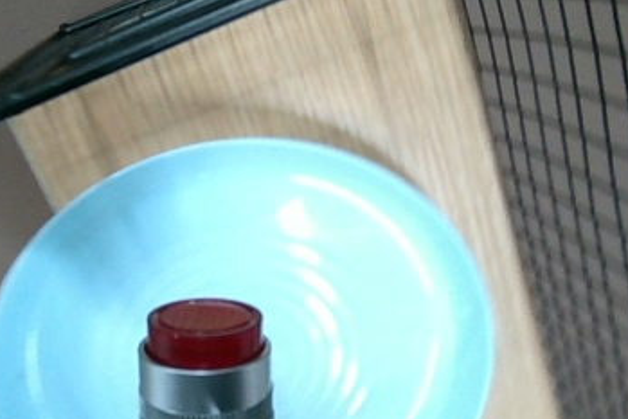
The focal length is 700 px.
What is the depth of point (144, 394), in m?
0.138
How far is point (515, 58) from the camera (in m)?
0.233
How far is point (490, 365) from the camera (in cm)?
26.0
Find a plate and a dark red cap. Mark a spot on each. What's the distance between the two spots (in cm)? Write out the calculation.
Plate: pixel (305, 231), depth ≈ 24.8 cm
Dark red cap: pixel (193, 333), depth ≈ 13.2 cm
Offset in the image plane ≈ 3.9 cm
Depth offset = 24.8 - 13.2 = 11.6 cm
Straight-line distance = sqrt(offset in the image plane^2 + depth offset^2) = sqrt(3.9^2 + 11.6^2) = 12.2 cm
